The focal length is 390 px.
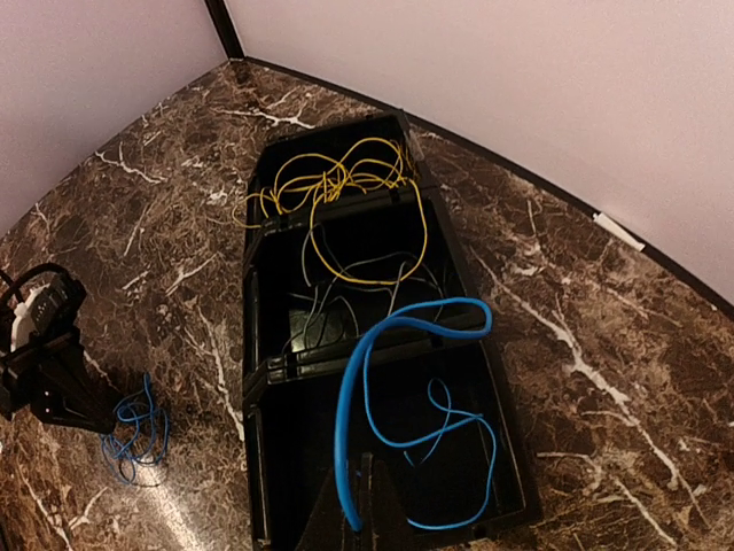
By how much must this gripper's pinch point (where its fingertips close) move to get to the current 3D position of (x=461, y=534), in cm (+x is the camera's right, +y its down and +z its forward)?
(5.3, 7.9, 7.2)

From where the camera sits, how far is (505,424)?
0.194m

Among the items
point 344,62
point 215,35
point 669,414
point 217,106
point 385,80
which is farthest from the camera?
point 215,35

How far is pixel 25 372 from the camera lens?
23.4 centimetres

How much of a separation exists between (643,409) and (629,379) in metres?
0.028

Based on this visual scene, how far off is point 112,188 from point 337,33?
421mm

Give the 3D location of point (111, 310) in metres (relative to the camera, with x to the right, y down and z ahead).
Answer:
(-0.282, 0.039, 0.394)

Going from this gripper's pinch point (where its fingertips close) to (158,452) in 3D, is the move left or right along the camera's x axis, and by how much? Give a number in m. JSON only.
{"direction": "left", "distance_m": 0.175}

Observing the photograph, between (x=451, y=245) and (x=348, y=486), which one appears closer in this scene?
(x=348, y=486)

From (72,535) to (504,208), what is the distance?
1.780ft

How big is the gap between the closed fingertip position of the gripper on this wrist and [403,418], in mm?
195

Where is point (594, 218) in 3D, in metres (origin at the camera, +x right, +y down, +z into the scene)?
(0.255, -0.062, 0.365)

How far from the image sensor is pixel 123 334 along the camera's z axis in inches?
14.65

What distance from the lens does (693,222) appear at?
0.279 meters

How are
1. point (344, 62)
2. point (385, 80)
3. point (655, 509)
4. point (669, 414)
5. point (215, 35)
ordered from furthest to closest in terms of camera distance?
point (215, 35)
point (344, 62)
point (385, 80)
point (669, 414)
point (655, 509)

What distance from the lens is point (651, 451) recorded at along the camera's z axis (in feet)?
0.731

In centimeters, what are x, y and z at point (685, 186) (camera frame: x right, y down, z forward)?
(30.2, -8.3, 26.6)

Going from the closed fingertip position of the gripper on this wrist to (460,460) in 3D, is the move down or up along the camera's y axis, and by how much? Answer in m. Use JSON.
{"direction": "down", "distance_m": 0.079}

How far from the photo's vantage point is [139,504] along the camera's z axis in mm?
268

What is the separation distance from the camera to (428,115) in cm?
49.0

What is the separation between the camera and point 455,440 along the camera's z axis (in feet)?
0.860

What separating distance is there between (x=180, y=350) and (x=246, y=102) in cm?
43.1

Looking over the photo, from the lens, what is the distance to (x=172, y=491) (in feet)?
0.896

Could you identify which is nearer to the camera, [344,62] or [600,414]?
[600,414]

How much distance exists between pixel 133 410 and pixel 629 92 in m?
0.536

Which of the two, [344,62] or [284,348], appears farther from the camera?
[344,62]

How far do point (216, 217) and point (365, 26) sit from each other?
316 millimetres
